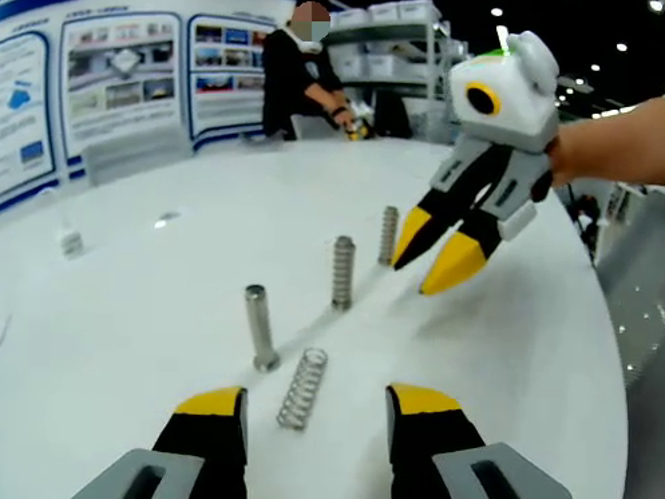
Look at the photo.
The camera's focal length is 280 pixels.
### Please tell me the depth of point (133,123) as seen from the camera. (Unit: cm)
149.3 cm

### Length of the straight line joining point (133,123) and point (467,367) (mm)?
2218 mm

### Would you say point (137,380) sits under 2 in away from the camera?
no

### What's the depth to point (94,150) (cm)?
65.0 cm

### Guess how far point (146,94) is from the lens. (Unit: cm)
148.4 cm

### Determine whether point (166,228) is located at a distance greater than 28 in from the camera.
no

